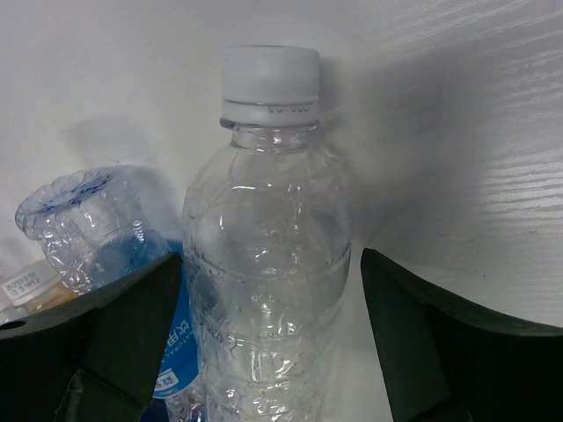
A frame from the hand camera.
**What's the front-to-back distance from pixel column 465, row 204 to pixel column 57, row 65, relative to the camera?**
It's 1.8 inches farther away.

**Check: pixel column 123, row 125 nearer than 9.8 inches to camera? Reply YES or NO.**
YES

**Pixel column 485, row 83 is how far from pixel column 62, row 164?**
Straight line: 8.8 inches.

